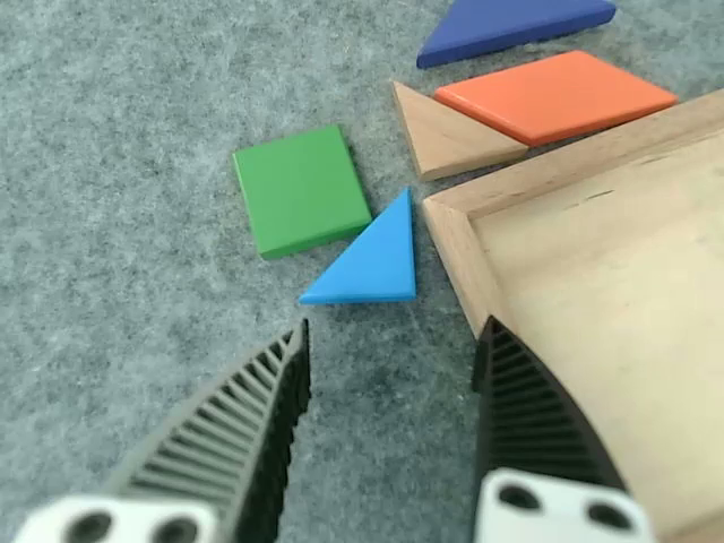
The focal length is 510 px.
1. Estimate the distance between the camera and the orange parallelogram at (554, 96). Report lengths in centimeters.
15.3
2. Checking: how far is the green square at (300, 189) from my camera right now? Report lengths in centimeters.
14.1
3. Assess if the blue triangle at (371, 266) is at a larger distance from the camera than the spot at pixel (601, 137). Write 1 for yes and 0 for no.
0
